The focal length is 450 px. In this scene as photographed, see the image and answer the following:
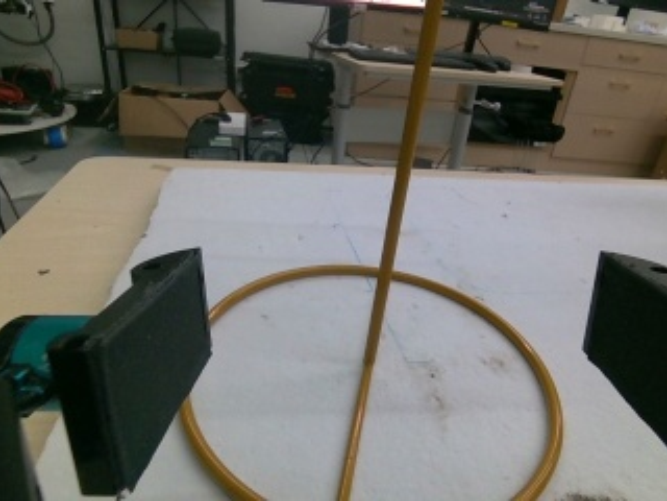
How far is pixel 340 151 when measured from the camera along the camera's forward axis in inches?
75.10

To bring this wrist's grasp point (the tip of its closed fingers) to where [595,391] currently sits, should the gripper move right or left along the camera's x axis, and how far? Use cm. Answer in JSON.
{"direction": "right", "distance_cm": 10.3}

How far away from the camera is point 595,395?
195 mm

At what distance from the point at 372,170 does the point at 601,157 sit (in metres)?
3.039

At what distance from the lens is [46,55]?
9.184 ft

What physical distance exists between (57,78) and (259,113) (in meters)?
1.285

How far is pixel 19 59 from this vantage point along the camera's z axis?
9.131 feet

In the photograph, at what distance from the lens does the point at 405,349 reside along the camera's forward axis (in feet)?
0.696

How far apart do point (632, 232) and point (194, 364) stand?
395mm

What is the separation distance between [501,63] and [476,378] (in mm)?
1784

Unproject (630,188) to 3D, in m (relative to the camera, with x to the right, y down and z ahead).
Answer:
(0.325, -0.067, 0.479)

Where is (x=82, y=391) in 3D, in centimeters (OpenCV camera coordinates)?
(-3.3, 1.9, 6.1)

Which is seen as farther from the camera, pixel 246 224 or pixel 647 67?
pixel 647 67

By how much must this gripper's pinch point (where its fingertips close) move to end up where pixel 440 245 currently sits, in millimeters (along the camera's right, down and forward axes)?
(61, -11, 204)

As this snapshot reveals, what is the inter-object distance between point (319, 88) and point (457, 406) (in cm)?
266.4

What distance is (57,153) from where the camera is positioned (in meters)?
2.358

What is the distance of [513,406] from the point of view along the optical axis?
18.5 cm

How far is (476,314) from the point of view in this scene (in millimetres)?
243

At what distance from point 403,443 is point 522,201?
310 mm

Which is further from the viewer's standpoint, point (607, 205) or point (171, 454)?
point (607, 205)

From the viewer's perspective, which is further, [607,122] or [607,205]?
[607,122]

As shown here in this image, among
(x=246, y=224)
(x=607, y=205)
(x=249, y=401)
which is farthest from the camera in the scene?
(x=607, y=205)

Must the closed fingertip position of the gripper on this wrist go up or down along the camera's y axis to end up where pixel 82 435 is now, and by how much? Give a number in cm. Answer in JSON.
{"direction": "down", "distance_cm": 1.8}

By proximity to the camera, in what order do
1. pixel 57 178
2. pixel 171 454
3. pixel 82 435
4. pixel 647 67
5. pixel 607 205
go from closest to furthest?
pixel 82 435, pixel 171 454, pixel 607 205, pixel 57 178, pixel 647 67

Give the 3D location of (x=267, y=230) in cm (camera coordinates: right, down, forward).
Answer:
(-4.5, -1.4, 31.7)

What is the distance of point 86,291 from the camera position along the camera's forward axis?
0.265 metres

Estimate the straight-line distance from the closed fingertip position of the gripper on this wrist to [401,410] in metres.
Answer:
0.088
